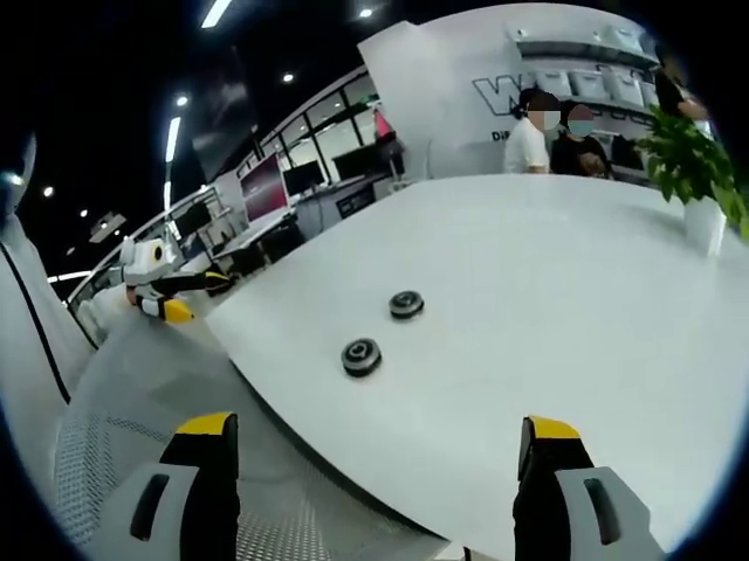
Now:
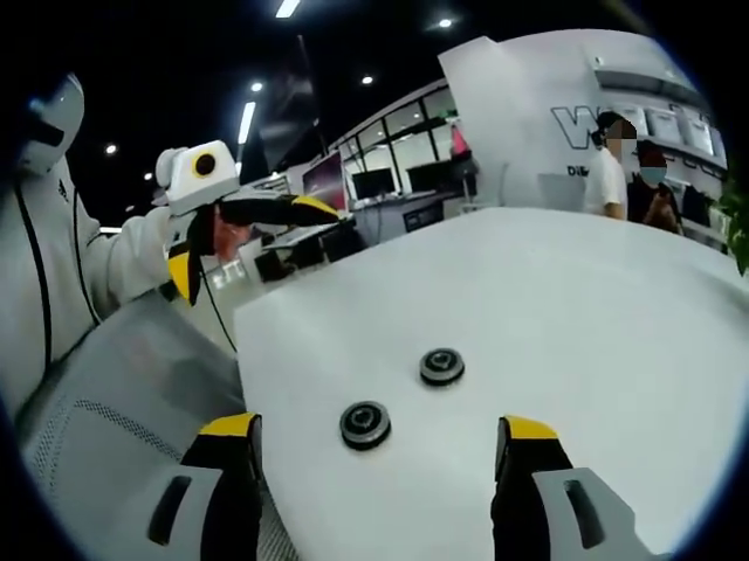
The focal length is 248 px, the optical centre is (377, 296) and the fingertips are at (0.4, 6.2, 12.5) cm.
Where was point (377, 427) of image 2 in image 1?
[371, 354]
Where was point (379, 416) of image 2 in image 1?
[371, 346]
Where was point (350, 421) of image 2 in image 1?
[349, 354]
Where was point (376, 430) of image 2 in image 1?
[370, 357]
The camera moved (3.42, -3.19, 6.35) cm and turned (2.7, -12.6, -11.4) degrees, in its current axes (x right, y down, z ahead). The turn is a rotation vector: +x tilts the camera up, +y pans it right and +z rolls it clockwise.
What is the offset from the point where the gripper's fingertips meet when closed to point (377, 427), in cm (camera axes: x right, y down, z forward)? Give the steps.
Match in image 1: (371, 354)
Lens distortion: too large to triangulate
Depth ≈ 17.5 cm
Right of the camera ≈ 0.0 cm
Down from the camera ≈ 10.3 cm
From the fingertips = (right, down, depth) − fingertips = (0.0, 10.3, 17.5) − (0.4, 6.2, 12.5) = (-0.4, 4.1, 5.0) cm
Between the fingers? no
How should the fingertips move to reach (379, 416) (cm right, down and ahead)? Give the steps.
Match in image 1: (371, 346)
Lens distortion: too large to triangulate
Depth ≈ 18.3 cm
Right of the camera ≈ 0.2 cm
Down from the camera ≈ 9.7 cm
From the fingertips = (right, down, depth) − fingertips = (0.2, 9.7, 18.3) − (0.4, 6.2, 12.5) = (-0.2, 3.5, 5.8) cm
Between the fingers? no
